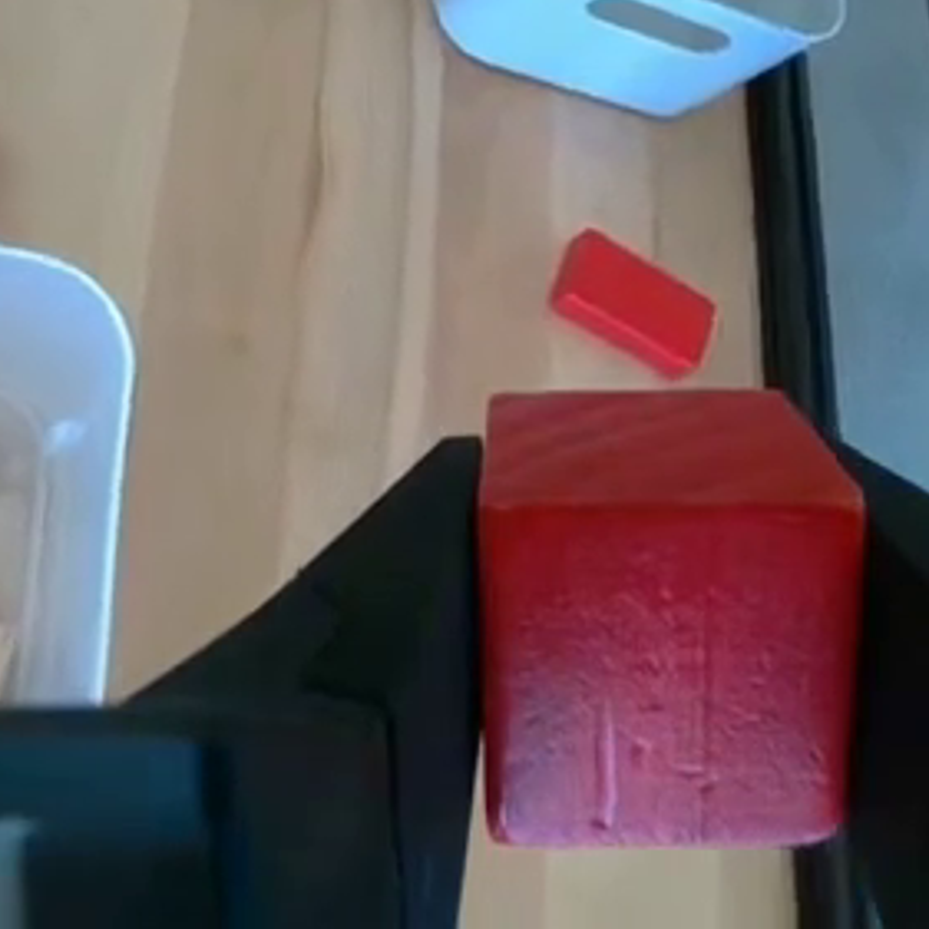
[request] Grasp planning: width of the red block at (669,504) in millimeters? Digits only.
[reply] 29
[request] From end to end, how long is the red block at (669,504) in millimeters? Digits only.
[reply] 41
